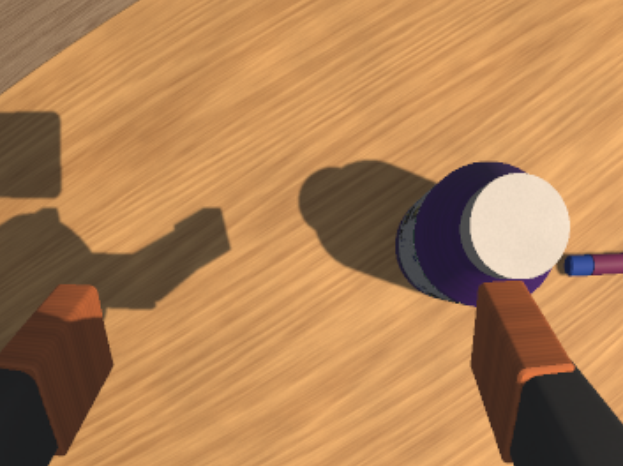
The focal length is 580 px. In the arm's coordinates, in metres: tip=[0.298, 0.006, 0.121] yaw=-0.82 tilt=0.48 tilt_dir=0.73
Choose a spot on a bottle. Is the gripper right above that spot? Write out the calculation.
Bottle: pixel (484, 235)
Where the gripper would land: (314, 298)
Offset right in the picture ≈ 0.051 m
Offset up in the picture ≈ 0.019 m
Picture right, in the arm's axes = (cos(yaw), sin(yaw)) = (cos(-0.82), sin(-0.82)) = (0.682, -0.731)
Picture up, in the arm's axes = (-sin(yaw), cos(yaw)) = (0.731, 0.682)
Move = offset right * picture right + offset up * picture up = 0.051 * (0.682, -0.731) + 0.019 * (0.731, 0.682) = (0.049, -0.024) m
Goal = tip + move = (0.298, 0.006) + (0.049, -0.024) = (0.347, -0.018) m
Distance to move = sqrt(0.049^2 + (-0.024)^2) = 0.055 m
Lined up (within 0.02 m)? 0.055 >= 0.02, so no
